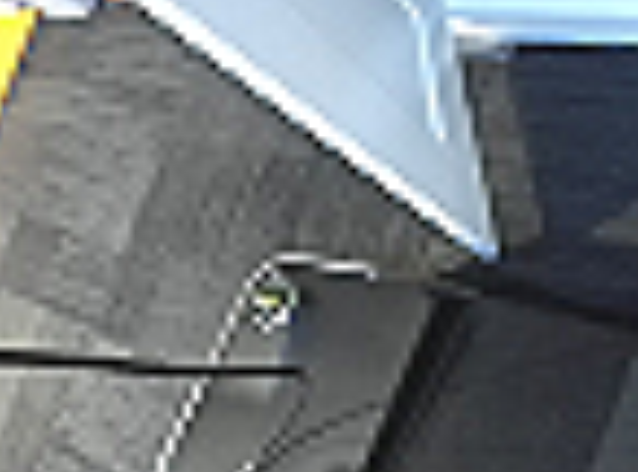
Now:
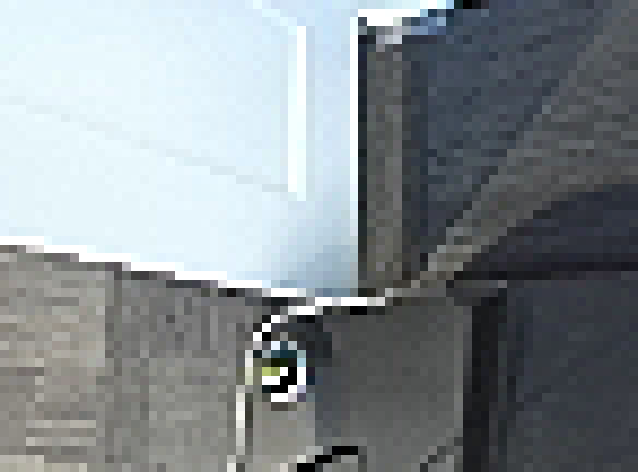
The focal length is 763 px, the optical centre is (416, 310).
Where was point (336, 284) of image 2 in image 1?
[343, 246]
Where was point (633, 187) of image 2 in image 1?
[611, 248]
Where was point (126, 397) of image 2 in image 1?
[136, 281]
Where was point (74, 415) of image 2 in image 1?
[87, 281]
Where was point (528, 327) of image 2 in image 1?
[475, 332]
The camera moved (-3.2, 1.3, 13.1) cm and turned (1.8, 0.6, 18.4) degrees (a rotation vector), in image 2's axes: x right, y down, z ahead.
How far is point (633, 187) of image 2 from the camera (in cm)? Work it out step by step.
In image 1: (611, 248)
Lens distortion: small
Without the rotation = (611, 248) rotated by (-1.8, -0.6, -18.4) degrees = (576, 215)
Parallax in x = 576 - 633 = -57 px
Pixels from centre = 576 - 416 = 160 px
Depth = (focal length * move right - pixels from centre * move ahead) / parallax = (763 * (-3.2) - 160 * 13.1) / (-57) = (-2441.6 - 2096) / (-57) = -4537.6 / (-57) = 79.6 cm
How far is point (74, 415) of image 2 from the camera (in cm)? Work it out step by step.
In image 1: (87, 281)
Lens distortion: small
Without the rotation = (87, 281) rotated by (-1.8, -0.6, -18.4) degrees = (89, 412)
Parallax in x = 89 - 74 = 15 px
Pixels from centre = 89 - 416 = -327 px
Depth = (focal length * move right - pixels from centre * move ahead) / parallax = (763 * (-3.2) - (-327) * 13.1) / 15 = (-2441.6 - (-4283.7)) / 15 = 1842.1 / 15 = 122.8 cm
